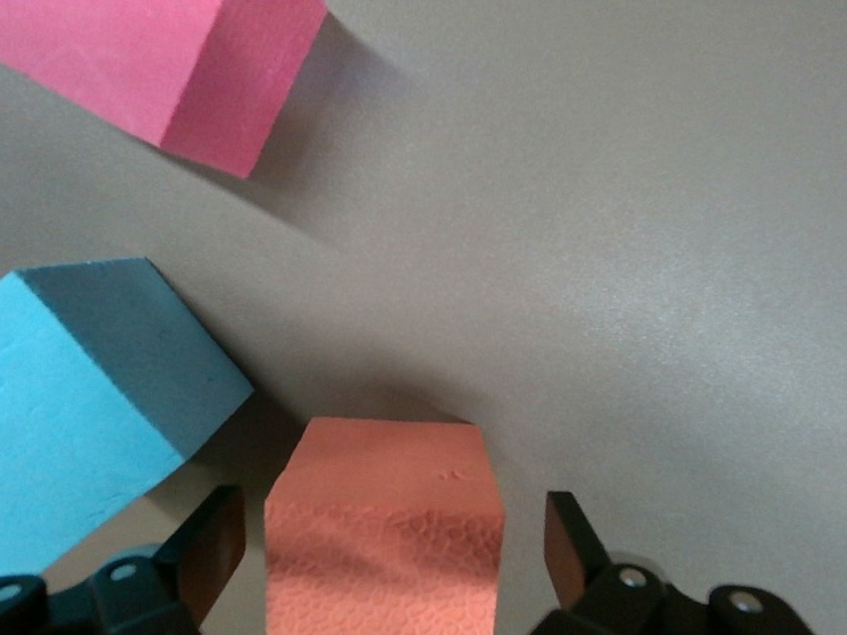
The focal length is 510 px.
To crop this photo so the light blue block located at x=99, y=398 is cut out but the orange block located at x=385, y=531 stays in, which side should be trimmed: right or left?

Left.

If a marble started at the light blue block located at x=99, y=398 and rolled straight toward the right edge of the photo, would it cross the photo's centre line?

Yes.

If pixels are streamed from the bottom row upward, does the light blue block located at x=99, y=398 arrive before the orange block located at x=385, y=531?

No.

